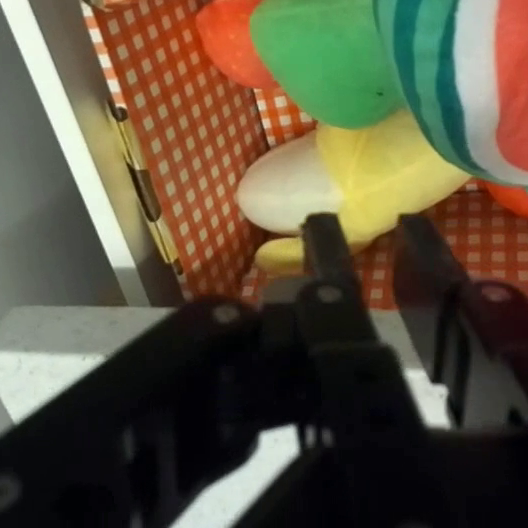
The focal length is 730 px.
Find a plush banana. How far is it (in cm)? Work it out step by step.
Location: (386, 172)
Edges: (312, 130), (373, 239)
Size in the image = √((373 - 312)² + (239 - 130)²) = 125 px
Real size ≈ 5.7 cm
Depth = focal length × real size / size in the image = 730 × 5.7 / 125 = 33.3 cm
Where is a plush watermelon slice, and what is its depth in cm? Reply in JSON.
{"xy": [501, 9], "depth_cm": 16.8}
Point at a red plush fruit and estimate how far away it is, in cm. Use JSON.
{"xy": [241, 33], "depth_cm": 30.4}
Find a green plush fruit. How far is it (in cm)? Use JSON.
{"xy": [326, 43], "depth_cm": 26.1}
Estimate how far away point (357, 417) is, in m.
0.090
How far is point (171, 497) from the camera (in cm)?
10.7
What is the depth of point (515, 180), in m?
0.219
